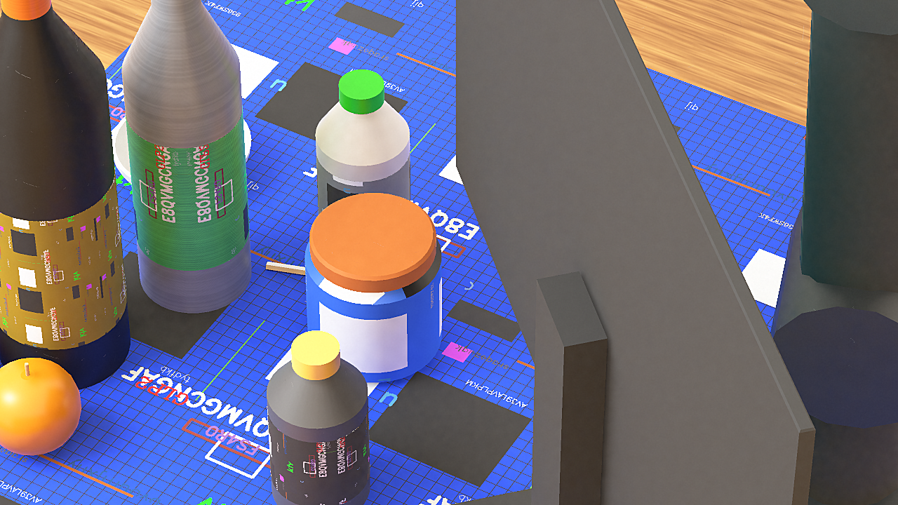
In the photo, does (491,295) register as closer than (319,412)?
No

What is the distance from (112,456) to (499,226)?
0.979 ft

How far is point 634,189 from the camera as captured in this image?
5.892 ft

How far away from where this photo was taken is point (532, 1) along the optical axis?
194.9 centimetres

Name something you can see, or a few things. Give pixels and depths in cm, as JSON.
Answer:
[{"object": "bottle", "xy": [318, 426], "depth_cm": 212.4}]

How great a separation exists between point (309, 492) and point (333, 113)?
27.1cm

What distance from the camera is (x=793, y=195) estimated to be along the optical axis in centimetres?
240.3

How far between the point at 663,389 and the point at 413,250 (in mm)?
437

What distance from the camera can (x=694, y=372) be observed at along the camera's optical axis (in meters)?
1.744

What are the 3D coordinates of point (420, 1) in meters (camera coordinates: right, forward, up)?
(-0.021, 2.554, 0.186)

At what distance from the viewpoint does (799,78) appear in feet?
12.318

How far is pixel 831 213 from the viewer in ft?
6.521

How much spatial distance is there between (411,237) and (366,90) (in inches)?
4.20

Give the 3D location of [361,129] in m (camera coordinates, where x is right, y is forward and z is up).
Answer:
(-0.057, 2.272, 0.081)

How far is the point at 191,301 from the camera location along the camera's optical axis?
2.313m

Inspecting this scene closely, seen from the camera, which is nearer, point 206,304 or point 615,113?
point 615,113

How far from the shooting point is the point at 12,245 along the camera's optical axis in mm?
2182
